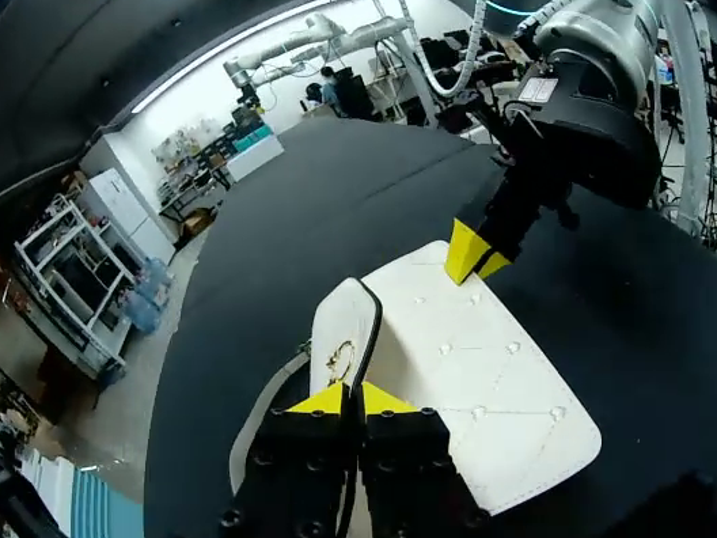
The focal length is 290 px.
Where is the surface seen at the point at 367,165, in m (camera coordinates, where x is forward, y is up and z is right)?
(0.628, 0.238, 0.021)

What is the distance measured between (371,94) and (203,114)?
3.247 meters

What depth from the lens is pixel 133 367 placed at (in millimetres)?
2190

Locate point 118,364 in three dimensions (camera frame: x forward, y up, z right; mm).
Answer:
(2262, -1040, -2703)

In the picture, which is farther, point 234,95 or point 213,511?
point 234,95

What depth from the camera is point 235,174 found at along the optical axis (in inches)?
54.63

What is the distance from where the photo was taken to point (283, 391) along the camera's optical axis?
0.253 m

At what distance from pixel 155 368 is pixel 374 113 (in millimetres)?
4786

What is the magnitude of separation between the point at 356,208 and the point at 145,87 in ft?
20.324

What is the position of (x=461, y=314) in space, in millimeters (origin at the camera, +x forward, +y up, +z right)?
(163, -27, 61)

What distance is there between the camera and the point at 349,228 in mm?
433

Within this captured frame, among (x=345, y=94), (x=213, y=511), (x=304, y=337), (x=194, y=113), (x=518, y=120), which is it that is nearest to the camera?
(x=518, y=120)

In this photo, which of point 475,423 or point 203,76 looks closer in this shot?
point 475,423

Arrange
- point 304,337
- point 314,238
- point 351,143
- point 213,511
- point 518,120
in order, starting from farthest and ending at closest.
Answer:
1. point 351,143
2. point 314,238
3. point 304,337
4. point 213,511
5. point 518,120

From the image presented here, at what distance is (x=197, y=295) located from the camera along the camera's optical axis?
514 mm

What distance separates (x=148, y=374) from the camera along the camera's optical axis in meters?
1.979

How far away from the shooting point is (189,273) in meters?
3.274

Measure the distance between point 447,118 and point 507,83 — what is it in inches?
50.12

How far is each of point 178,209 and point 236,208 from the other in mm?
4981

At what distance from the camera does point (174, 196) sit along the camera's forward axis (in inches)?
181.63

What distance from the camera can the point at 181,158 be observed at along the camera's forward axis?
467.9cm

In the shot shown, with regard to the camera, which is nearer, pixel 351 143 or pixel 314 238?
pixel 314 238

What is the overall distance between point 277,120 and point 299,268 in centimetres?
548.0
